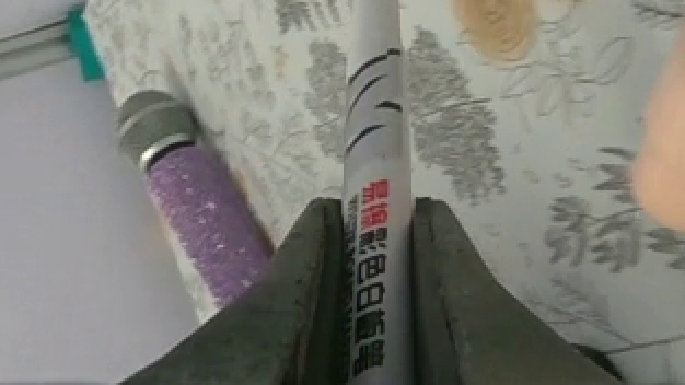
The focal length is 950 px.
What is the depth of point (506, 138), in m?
0.300
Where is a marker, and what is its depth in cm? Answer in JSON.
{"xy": [379, 219], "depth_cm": 12.5}
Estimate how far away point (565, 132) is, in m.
0.271
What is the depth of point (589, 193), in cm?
27.1
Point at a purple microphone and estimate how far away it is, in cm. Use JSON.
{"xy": [204, 213], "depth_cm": 55.9}
